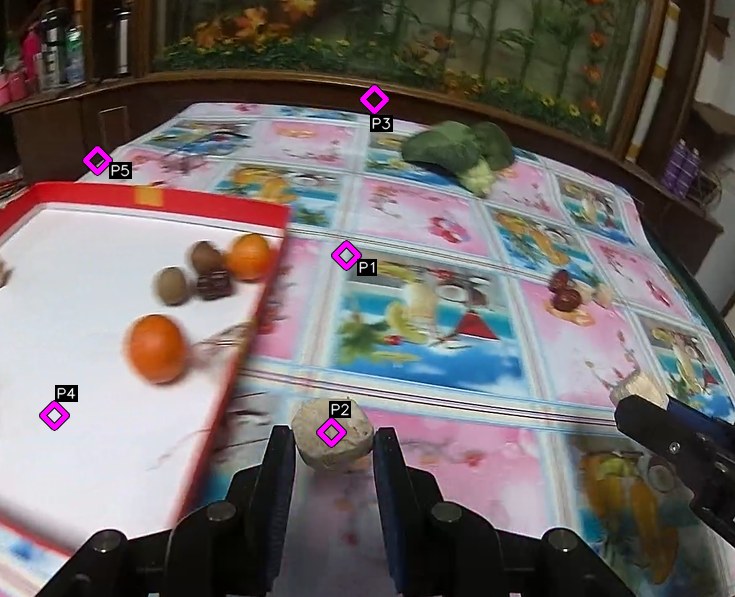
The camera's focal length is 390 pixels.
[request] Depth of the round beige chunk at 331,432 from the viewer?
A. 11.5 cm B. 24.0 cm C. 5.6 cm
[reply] A
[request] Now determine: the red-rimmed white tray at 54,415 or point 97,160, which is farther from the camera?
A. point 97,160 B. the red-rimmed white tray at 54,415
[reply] A
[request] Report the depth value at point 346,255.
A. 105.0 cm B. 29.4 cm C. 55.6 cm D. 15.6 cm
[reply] B
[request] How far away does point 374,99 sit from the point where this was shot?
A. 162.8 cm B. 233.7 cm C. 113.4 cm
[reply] C
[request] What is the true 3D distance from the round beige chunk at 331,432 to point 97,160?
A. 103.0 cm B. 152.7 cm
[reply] B
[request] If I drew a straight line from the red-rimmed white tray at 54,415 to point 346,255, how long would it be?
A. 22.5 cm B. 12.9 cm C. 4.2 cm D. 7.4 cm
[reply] A
